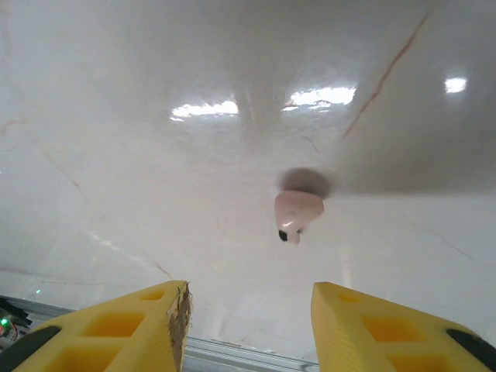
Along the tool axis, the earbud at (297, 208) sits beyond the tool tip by 0.6 inches.
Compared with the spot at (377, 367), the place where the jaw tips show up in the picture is higher.
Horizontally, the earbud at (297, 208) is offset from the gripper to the right.
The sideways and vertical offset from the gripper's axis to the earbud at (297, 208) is 0.6 inches to the right and 0.8 inches up.
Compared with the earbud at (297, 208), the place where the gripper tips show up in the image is lower.
